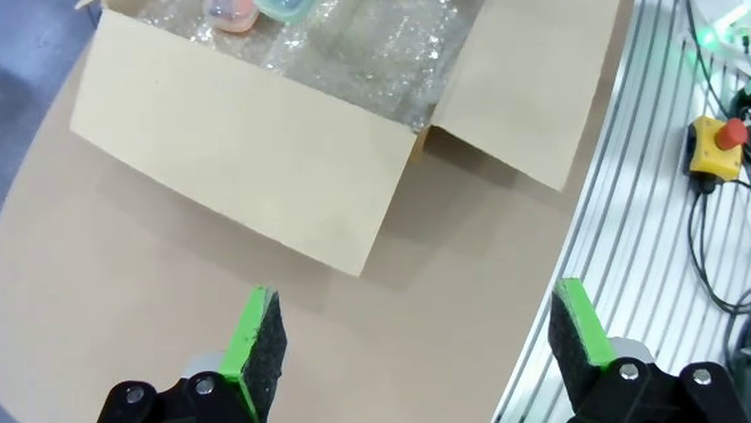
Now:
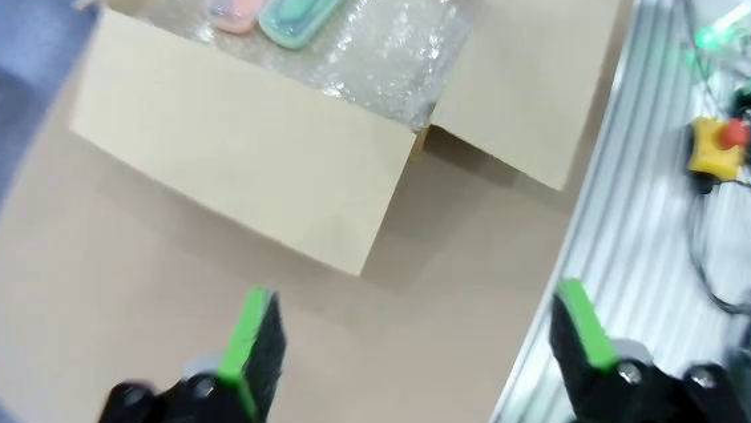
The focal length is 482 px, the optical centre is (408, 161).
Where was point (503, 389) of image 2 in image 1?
[504, 390]
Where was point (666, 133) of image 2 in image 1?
[668, 133]
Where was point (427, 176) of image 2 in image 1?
[427, 176]
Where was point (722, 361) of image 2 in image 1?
[724, 361]
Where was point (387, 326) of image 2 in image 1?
[387, 327]
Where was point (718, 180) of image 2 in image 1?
[720, 180]
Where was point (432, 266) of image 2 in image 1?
[432, 267]
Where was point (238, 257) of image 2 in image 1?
[238, 258]
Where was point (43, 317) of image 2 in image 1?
[42, 318]
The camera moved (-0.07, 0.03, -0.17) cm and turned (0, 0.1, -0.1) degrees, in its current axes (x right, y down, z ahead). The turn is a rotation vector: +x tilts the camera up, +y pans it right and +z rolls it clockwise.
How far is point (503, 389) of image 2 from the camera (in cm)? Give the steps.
In image 1: (504, 390)
Lens distortion: too large to triangulate
Depth by eye ≈ 41.0 cm
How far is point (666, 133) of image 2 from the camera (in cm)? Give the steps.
In image 1: (668, 133)
Lens distortion: too large to triangulate
Depth by eye ≈ 65.3 cm
